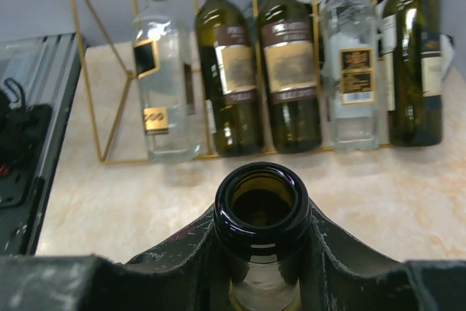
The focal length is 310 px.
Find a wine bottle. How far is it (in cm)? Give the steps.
Position in the image: (284, 19)
Edges: (263, 70), (314, 63)
Size in pixels = √((314 − 263)² + (70 − 63)²) = 51 px
Actual size ≈ 6.8 cm
Distance from the camera = focal length × actual size ÷ size in pixels = 310 × 6.8 ÷ 51 = 41.3 cm
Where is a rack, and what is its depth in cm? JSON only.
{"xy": [121, 102], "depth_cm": 55.6}
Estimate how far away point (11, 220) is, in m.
0.439
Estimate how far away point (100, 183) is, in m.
0.469
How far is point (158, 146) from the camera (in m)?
0.427
